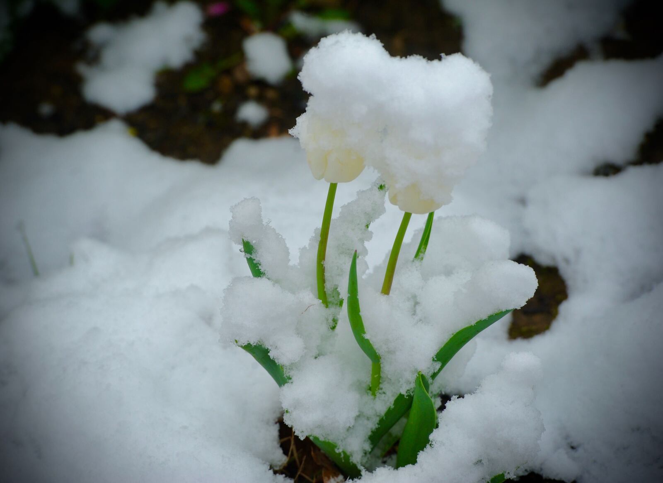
Input: How far are the tulip bud seen at [412, 200] and the white tulip flower seen at [327, 151] from each other?
A: 13 centimeters
B: 7 centimeters
Output: B: 7 centimeters
Input: distance from the broad green leaf seen at [359, 327] to the clump of snow on flower seen at [394, 116]?
A: 17 centimeters
B: 2 centimeters
C: 4 centimeters
D: 8 centimeters
Output: A: 17 centimeters
Input: Has the tulip bud seen at [412, 200] got more than 20 centimeters of space between it and the camera?
A: No
B: Yes
Output: B: Yes
